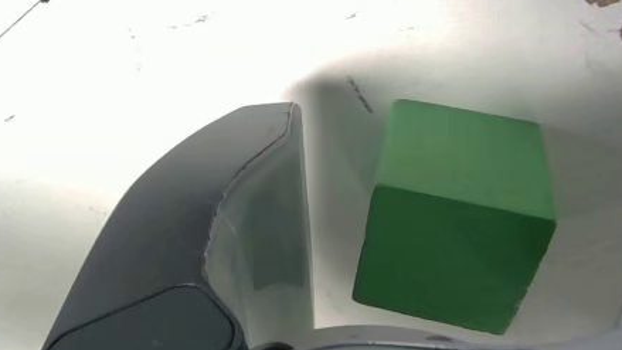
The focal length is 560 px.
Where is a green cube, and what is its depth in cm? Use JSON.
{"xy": [461, 226], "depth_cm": 11.9}
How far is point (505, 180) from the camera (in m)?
0.124
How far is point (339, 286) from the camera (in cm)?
19.9
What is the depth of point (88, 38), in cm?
16.5
